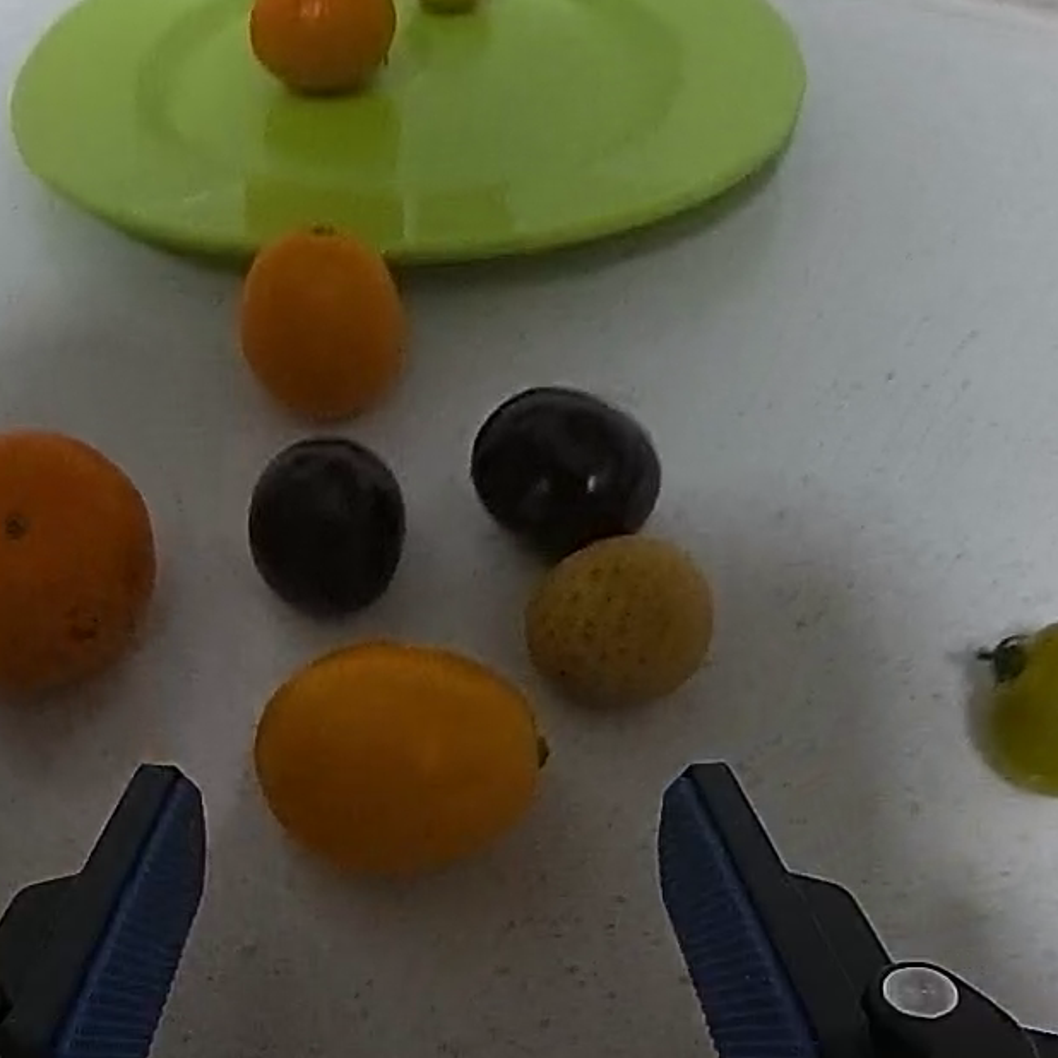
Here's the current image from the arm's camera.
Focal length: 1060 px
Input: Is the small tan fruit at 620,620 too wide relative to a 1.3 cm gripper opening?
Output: yes
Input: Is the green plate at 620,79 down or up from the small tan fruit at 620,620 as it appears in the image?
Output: up
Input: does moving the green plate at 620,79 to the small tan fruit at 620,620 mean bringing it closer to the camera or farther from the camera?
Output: closer
